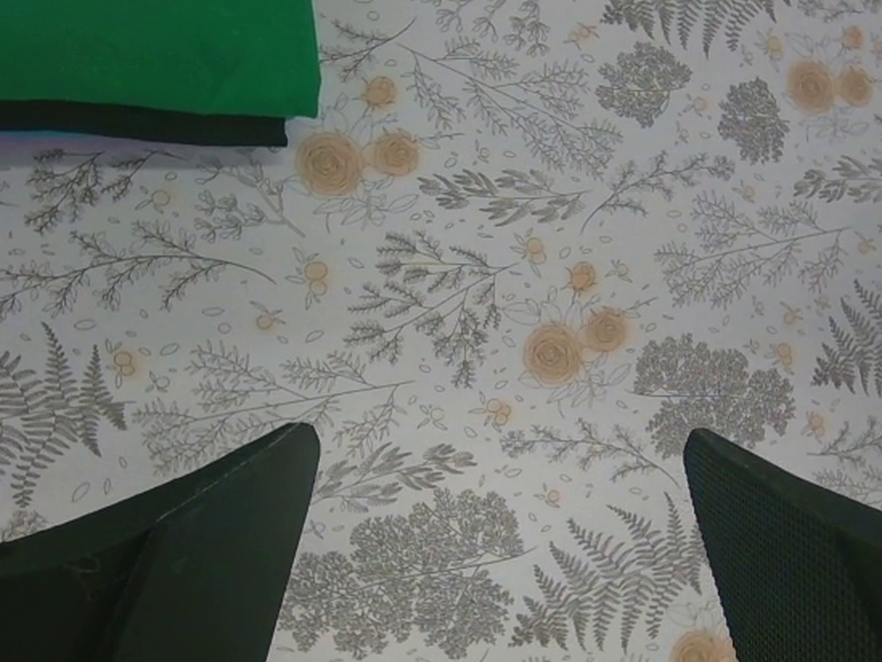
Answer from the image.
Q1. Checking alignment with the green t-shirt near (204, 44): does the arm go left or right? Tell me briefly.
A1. Should be left.

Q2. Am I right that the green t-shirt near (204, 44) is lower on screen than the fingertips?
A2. No.

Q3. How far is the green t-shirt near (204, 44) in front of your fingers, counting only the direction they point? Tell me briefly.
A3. Close to 22.4 cm.

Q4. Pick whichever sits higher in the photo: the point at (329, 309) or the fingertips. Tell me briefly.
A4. In the photo, the point at (329, 309) appears higher than the fingertips.

